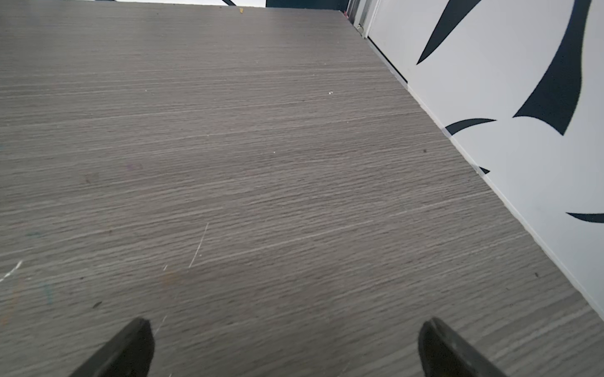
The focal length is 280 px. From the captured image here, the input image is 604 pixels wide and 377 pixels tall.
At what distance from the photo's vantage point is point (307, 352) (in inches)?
5.88

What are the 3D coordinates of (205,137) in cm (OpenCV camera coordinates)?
(-7.9, -3.9, 22.1)

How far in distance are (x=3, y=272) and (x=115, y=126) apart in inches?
4.39

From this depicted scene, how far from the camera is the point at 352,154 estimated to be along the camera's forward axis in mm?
246

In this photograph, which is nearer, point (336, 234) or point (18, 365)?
point (18, 365)

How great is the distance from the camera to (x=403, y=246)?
0.200 metres

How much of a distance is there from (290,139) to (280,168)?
0.034m

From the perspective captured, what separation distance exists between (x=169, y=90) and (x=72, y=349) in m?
0.194

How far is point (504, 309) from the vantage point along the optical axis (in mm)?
188

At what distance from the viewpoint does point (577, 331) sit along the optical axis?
19.0 centimetres

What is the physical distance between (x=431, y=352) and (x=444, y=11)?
0.372m

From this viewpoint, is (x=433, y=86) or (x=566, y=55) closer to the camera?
(x=566, y=55)

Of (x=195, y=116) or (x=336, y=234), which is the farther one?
(x=195, y=116)

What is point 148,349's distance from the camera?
0.080m

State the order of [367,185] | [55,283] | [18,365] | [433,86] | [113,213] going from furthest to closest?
1. [433,86]
2. [367,185]
3. [113,213]
4. [55,283]
5. [18,365]

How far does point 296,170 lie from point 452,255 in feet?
0.411

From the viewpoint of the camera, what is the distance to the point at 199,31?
31.3 centimetres

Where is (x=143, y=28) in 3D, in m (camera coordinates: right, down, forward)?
(-0.177, -0.168, 0.296)

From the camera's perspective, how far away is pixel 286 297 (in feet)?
0.535

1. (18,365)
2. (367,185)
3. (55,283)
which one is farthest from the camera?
(367,185)

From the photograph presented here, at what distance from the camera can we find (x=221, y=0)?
0.385 metres

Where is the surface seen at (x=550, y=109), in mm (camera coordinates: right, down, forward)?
(220, -67, 258)

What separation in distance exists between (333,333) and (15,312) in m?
0.159
